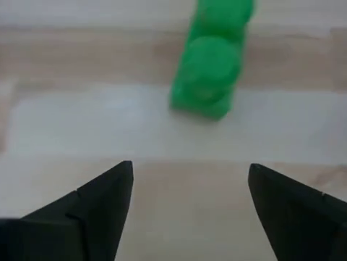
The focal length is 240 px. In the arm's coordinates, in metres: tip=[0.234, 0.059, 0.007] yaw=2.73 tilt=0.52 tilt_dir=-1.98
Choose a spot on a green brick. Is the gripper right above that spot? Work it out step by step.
Green brick: pixel (210, 67)
Spot straight below the gripper: (188, 171)
Gap right in the picture ≈ 0.009 m
Gap up in the picture ≈ 0.047 m
Picture right, in the arm's axes = (cos(yaw), sin(yaw)) = (cos(2.73), sin(2.73)) = (-0.916, 0.400)
Picture up, in the arm's axes = (-sin(yaw), cos(yaw)) = (-0.400, -0.916)
Move = gap right × picture right + gap up × picture up = 0.009 × (-0.916, 0.400) + 0.047 × (-0.400, -0.916) = (-0.027, -0.039) m
New position = tip + move = (0.234, 0.059) + (-0.027, -0.039) = (0.207, 0.020) m
Distance to move = √((-0.027)² + (-0.039)²) = 0.047 m
Lined up (within 0.02 m)? 0.047 ≥ 0.02, so no
